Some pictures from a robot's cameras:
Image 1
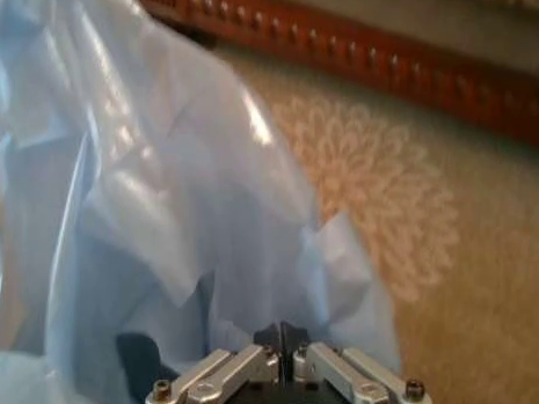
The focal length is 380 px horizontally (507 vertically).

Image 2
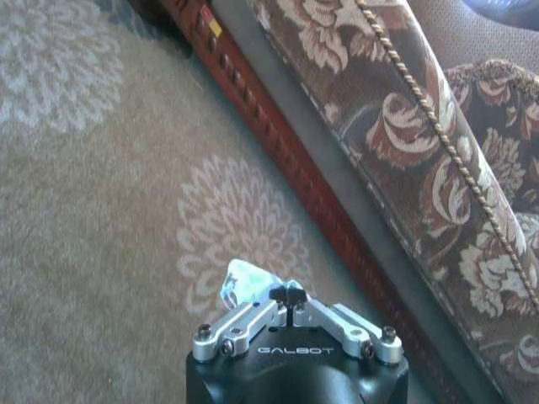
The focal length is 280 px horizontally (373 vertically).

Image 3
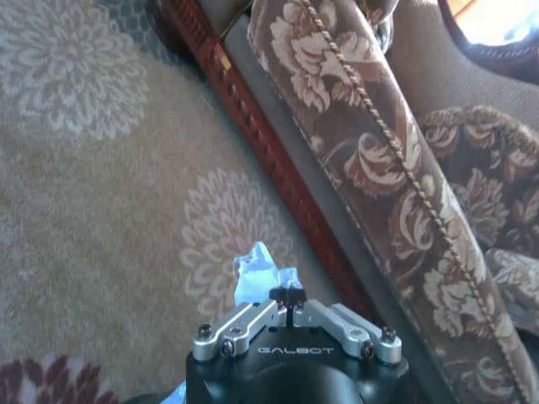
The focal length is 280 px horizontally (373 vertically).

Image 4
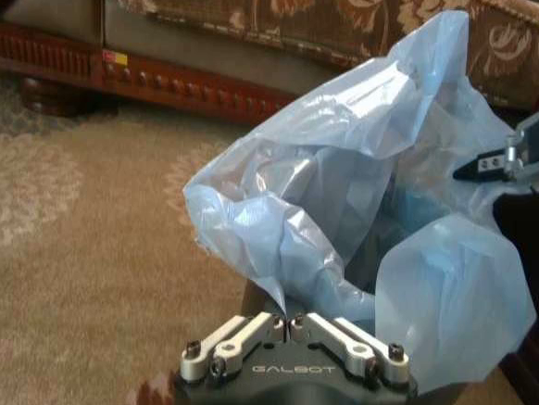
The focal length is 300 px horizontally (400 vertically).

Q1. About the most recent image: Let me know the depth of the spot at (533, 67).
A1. The spot at (533, 67) sits about 33.0 inches away.

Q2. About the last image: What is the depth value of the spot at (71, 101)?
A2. It's 31.7 inches away.

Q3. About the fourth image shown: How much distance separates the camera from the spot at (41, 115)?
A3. Maybe 30.7 inches.

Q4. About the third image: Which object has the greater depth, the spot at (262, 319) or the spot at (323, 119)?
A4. I'd go with the spot at (323, 119).

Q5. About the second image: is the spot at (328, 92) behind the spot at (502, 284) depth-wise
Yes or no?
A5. no

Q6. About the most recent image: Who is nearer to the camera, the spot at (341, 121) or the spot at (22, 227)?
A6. Should be the spot at (341, 121).

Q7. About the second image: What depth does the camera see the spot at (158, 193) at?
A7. I'd say 20.8 inches.

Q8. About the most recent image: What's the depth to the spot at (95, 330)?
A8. The spot at (95, 330) sits about 16.9 inches away.

